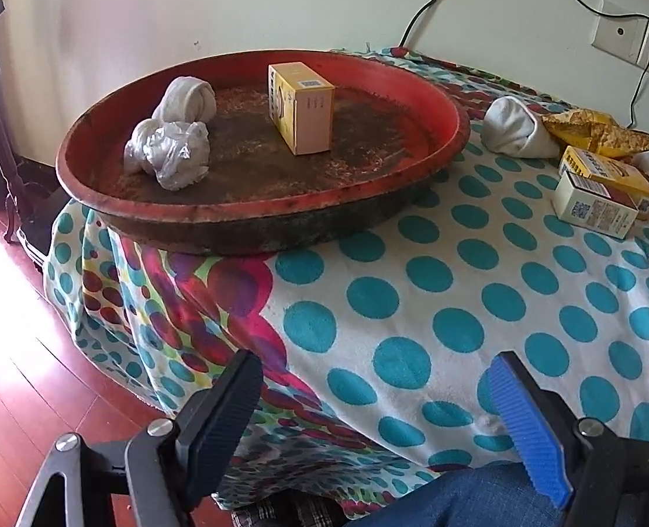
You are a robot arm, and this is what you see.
how far away is the rolled white sock located at (188, 99) from the yellow crinkled packet located at (597, 132)
Approx. 34.8 cm
What's the 3D distance the polka-dot blanket located at (409, 283) to the upright yellow box located at (300, 108)?
Approx. 14.2 cm
What is the true 3D distance from the surface at (267, 56) to the crumpled plastic bag located at (168, 149)?
Approx. 23.5 cm
depth from camera for the crumpled plastic bag located at (168, 149)
Approx. 20.5 cm
Depth comparison between the rolled white sock located at (188, 99) and the surface at (233, 56): which is farther?
The surface at (233, 56)
Checking: how far is the surface at (531, 345) from the surface at (143, 45)?
Approx. 96.8 cm
